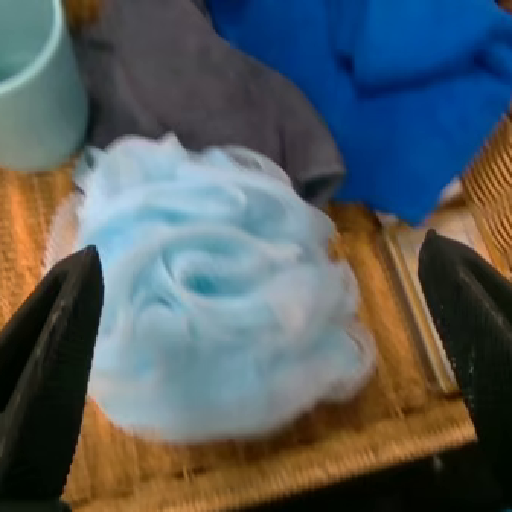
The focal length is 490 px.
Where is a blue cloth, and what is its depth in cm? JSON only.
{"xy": [232, 345], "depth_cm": 18.0}
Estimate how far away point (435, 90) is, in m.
0.243
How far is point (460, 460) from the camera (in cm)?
28.2
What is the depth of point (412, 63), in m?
0.239
